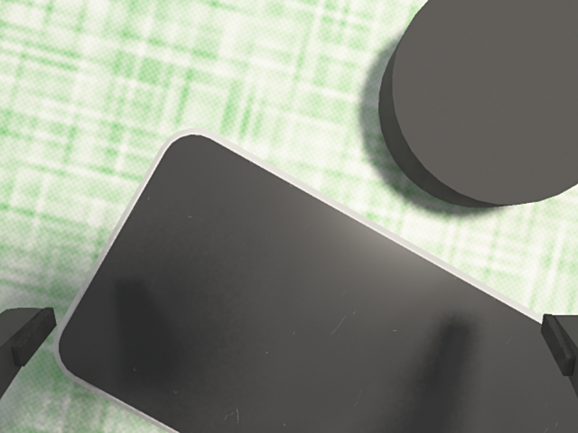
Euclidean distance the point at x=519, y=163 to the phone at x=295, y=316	6.8 cm
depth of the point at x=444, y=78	14.8 cm
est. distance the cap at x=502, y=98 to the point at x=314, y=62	5.3 cm
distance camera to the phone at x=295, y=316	16.5 cm
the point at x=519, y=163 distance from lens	14.7 cm
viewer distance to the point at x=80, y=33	17.5 cm
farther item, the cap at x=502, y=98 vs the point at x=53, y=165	the point at x=53, y=165
